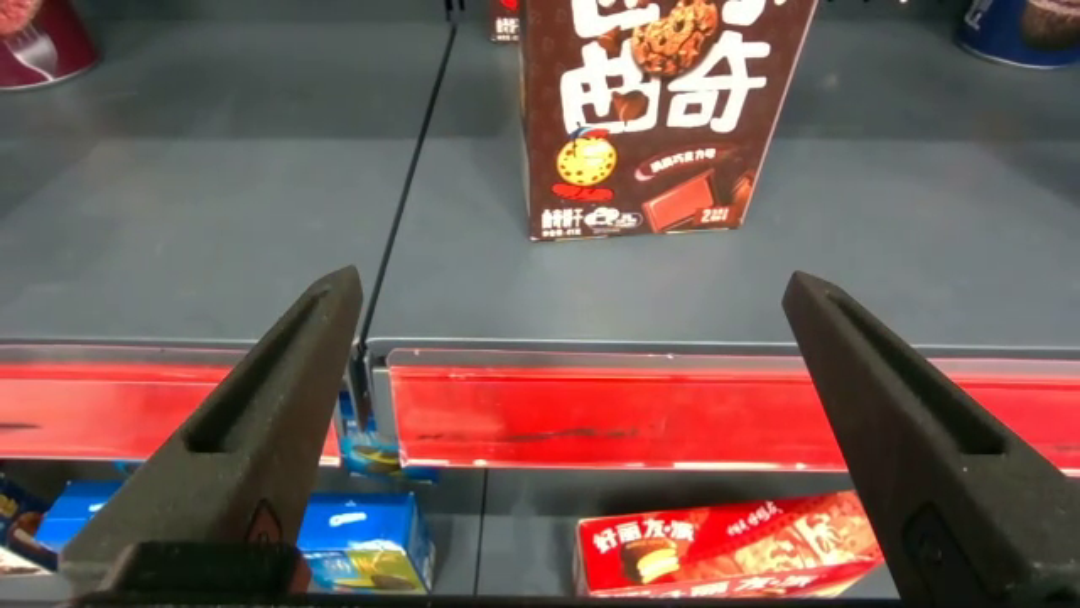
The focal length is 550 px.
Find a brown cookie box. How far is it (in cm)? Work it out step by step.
Position in the image: (667, 108)
Edges: (523, 120), (777, 120)
Span in the image = 777 − 523 = 254 px
Actual span ≈ 9.2 cm
Distance from the camera = focal length × actual span ÷ span in the image = 550 × 9.2 ÷ 254 = 19.9 cm
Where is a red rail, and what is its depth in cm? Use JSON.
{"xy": [591, 414], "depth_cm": 19.8}
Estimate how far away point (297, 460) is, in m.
0.09
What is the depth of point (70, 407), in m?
0.20
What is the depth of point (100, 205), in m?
0.26
